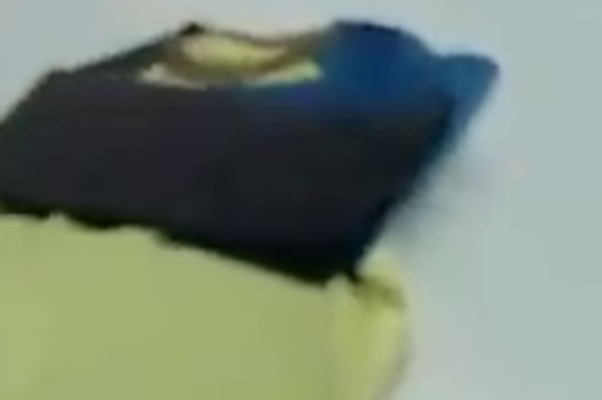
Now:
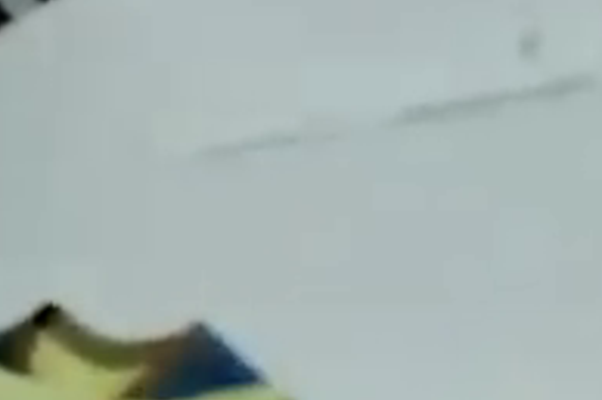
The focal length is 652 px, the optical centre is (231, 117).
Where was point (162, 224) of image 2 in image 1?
[285, 20]
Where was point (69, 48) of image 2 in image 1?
out of view
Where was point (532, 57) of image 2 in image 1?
out of view
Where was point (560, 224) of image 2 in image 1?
out of view
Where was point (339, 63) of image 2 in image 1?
out of view
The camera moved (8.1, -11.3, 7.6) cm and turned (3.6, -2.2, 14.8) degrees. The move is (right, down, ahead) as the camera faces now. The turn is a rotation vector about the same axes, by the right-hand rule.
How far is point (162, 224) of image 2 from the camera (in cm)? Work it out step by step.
Match in image 1: (285, 20)
Lens distortion: small
Corrected for the turn = (285, 20) rotated by (-3.6, 2.2, -14.8) degrees = (288, 47)
Disparity in y = 47 − 224 = -177 px
Pixels from centre = 47 − 117 = -70 px
Depth = (focal length × move down − pixels from centre × move ahead) / disparity = (652 × (-11.3) − (-70) × 7.6) / (-177) = (-7367.6 − (-532)) / (-177) = -6835.6 / (-177) = 38.6 cm
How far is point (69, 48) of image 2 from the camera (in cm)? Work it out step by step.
Match in image 1: out of view, so can't triangulate
Estimated depth ≈ 88.8 cm
